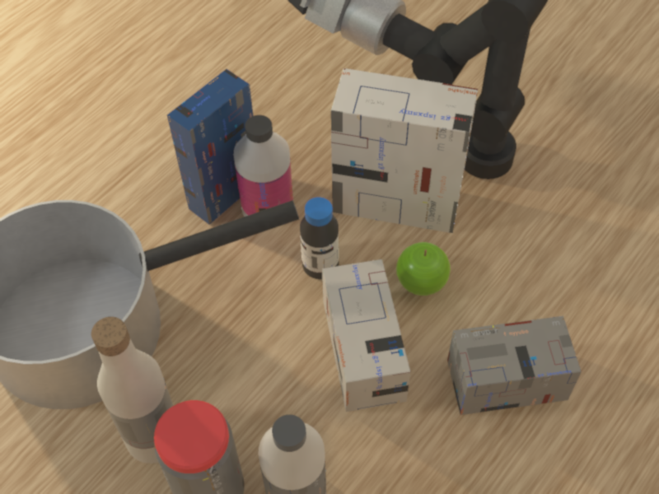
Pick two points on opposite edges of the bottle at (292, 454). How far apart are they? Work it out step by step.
True size ≈ 5.9 cm
Edges: (259, 454), (324, 454)
Size in pixels = 324 − 259 = 65 px
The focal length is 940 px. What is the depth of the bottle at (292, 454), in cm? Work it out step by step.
Depth = focal length × true size ÷ size in pixels = 940 × 5.9 ÷ 65 = 85.3 cm
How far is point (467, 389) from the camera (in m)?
0.95
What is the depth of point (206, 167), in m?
1.07
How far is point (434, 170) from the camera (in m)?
1.04
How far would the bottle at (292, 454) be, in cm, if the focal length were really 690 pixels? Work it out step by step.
Depth = focal length × true size ÷ size in pixels = 690 × 5.9 ÷ 65 = 62.6 cm
